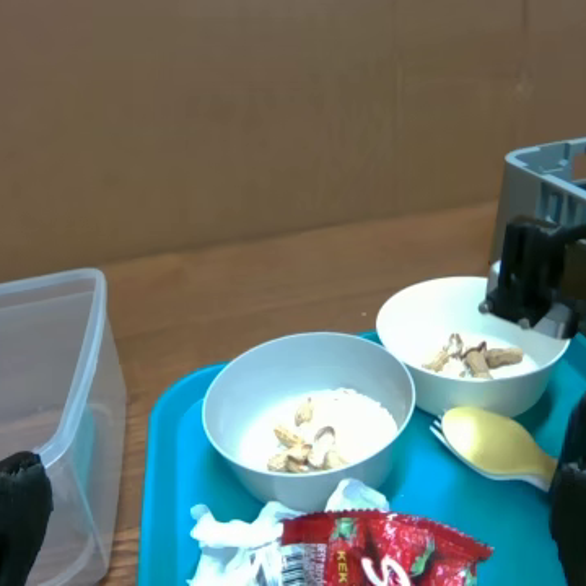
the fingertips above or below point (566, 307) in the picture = below
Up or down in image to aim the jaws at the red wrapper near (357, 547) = down
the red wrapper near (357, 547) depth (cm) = 19.3
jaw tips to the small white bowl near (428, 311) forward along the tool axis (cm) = 27.3
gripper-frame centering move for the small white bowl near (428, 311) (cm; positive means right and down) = [9.3, 10.9]
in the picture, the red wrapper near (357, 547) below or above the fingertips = below
